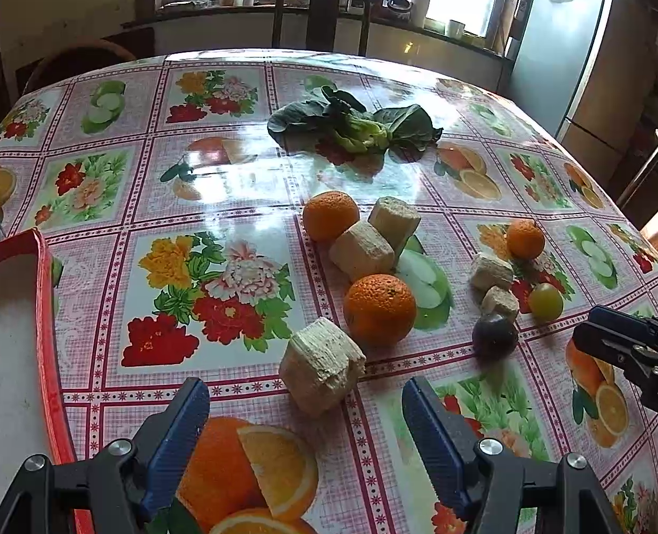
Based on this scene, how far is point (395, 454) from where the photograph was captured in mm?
128

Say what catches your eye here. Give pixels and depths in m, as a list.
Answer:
- green-yellow fruit (545,300): 0.189 m
- red tray (45,319): 0.117 m
- dark plum (495,335): 0.161 m

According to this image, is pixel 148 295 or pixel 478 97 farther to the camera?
pixel 478 97

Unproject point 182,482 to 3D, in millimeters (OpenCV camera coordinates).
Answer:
(-61, 90, 104)

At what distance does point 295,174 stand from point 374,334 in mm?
158

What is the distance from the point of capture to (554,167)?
37.4 cm

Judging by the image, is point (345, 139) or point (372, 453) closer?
point (372, 453)

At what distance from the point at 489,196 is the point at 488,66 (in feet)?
5.43

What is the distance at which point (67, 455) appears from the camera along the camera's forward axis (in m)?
0.08

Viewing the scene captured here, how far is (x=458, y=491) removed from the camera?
0.06 meters

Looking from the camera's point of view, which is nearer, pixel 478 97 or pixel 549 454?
pixel 549 454

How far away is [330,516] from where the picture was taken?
106mm

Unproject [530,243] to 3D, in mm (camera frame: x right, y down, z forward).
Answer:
(162, -22, 225)

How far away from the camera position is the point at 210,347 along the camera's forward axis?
15.0 centimetres

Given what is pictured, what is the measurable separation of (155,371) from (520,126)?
0.56 m

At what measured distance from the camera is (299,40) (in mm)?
1150

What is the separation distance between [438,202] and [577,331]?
157mm

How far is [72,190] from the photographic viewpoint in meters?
0.21
